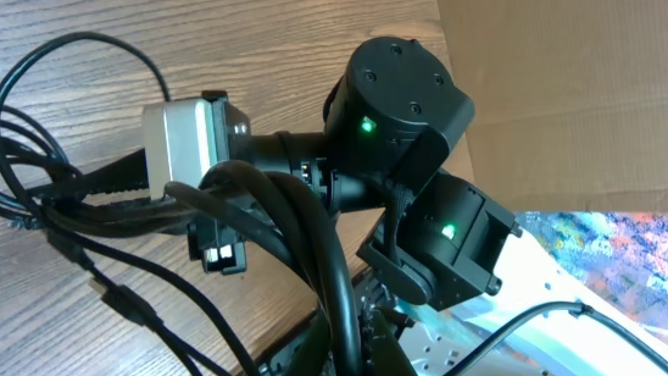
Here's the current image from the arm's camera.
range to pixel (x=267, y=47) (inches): 21.2
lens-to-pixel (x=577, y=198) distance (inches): 30.8
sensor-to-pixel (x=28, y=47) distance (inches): 14.4
